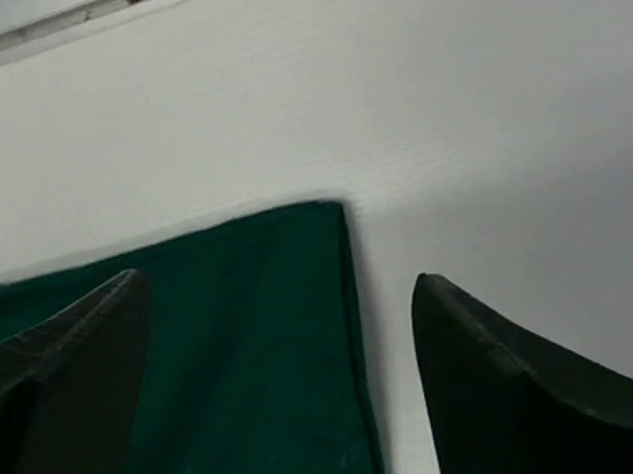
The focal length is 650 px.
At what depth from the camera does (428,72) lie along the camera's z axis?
264mm

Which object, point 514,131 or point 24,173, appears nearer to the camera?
point 514,131

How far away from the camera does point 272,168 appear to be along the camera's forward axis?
28.2cm

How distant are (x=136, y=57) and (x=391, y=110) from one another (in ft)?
0.403

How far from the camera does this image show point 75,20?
1.005 feet

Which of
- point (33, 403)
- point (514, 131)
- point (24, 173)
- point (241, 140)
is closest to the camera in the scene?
point (33, 403)

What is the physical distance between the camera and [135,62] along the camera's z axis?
29.7cm

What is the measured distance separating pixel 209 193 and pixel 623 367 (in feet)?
0.589

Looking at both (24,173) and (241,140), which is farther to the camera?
(24,173)

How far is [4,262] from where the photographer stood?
1.045 feet

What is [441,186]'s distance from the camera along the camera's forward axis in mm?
264

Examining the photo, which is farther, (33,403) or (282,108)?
(282,108)

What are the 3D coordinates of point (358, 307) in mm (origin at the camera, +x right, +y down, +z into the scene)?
(17, 29, 274)

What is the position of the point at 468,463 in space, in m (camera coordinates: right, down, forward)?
(0.024, 0.035, 0.105)

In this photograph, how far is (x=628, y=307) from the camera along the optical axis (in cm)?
24.9

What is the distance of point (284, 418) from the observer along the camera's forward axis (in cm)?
27.9

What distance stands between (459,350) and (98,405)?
6.0 centimetres

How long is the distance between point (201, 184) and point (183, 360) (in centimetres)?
7.9

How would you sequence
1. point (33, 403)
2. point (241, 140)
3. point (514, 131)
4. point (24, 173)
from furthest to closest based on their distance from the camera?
point (24, 173) > point (241, 140) > point (514, 131) > point (33, 403)

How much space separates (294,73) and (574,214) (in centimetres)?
12.6

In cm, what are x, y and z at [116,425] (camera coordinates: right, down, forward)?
(-3.7, 3.5, 12.2)

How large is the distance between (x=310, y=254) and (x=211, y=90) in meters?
0.086

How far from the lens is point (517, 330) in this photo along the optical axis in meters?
0.107
